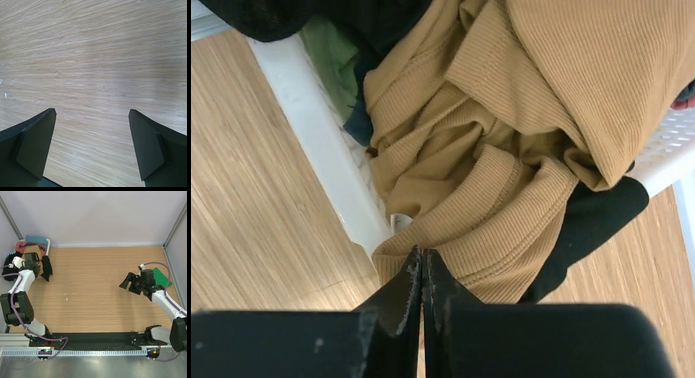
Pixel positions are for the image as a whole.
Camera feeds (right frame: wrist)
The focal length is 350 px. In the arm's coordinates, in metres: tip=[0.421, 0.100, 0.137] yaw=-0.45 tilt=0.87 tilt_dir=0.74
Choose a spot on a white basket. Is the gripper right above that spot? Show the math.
White basket: at (316, 124)
Going straight down, the gripper lands at: (359, 224)
Offset right in the picture ~ -0.041 m
Offset up in the picture ~ 0.056 m
Picture right, in the arm's axes = (cos(yaw), sin(yaw)) = (cos(-0.45), sin(-0.45)) = (0.900, -0.435)
Picture up, in the arm's axes = (-sin(yaw), cos(yaw)) = (0.435, 0.900)
Move = offset right * picture right + offset up * picture up = -0.041 * (0.900, -0.435) + 0.056 * (0.435, 0.900) = (-0.013, 0.068) m
New position = tip + move = (0.421, 0.100) + (-0.013, 0.068) = (0.408, 0.168) m
Length of the move = sqrt((-0.013)**2 + 0.068**2) = 0.069 m
Lined up (within 0.02 m)? 0.069 >= 0.02, so no
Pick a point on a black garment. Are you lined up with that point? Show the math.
Black garment: at (598, 221)
Going straight down, the gripper lands at: (359, 224)
Offset right in the picture ~ 0.115 m
Offset up in the picture ~ 0.009 m
Picture right, in the arm's axes = (cos(yaw), sin(yaw)) = (cos(-0.45), sin(-0.45)) = (0.900, -0.435)
Picture up, in the arm's axes = (-sin(yaw), cos(yaw)) = (0.435, 0.900)
Move = offset right * picture right + offset up * picture up = 0.115 * (0.900, -0.435) + 0.009 * (0.435, 0.900) = (0.107, -0.042) m
New position = tip + move = (0.421, 0.100) + (0.107, -0.042) = (0.528, 0.058) m
Length of the move = sqrt(0.107**2 + (-0.042)**2) = 0.115 m
Lined up (within 0.02 m)? 0.115 >= 0.02, so no
